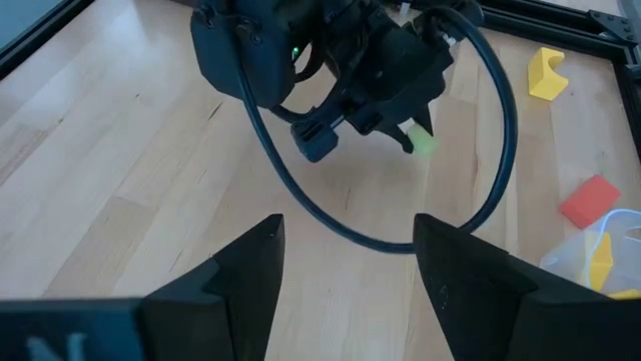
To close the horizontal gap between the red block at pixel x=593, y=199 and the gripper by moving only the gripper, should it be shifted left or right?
right
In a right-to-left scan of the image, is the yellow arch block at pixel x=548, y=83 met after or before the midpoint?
before
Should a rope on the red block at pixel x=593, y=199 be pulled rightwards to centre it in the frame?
no
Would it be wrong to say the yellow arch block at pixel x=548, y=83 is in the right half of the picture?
no
